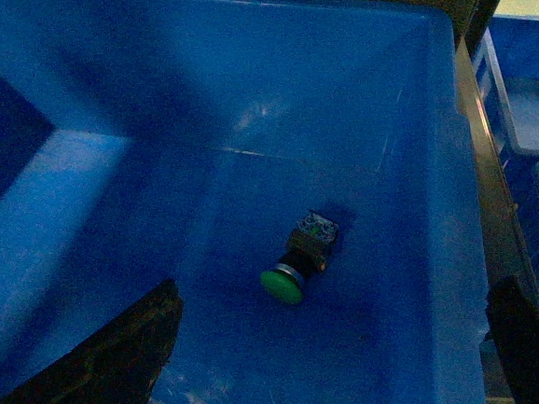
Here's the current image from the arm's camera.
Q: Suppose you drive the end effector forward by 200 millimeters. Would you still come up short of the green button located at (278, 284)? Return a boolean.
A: false
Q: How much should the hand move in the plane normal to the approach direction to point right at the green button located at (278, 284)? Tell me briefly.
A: You'd move 28 millimeters left and 129 millimeters down.
